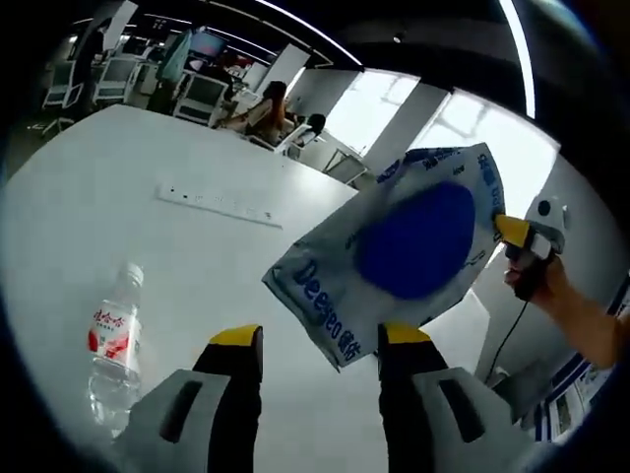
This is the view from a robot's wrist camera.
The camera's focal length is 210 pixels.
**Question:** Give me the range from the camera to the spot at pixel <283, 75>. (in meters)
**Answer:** 4.34

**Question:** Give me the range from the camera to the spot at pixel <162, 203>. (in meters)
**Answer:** 0.29

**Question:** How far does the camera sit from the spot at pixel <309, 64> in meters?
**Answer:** 4.76

